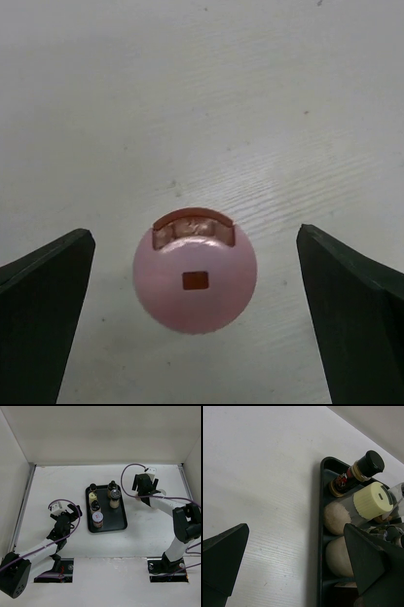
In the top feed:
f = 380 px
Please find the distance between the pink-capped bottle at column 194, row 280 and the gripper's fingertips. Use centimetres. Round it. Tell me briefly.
Close to 2 centimeters.
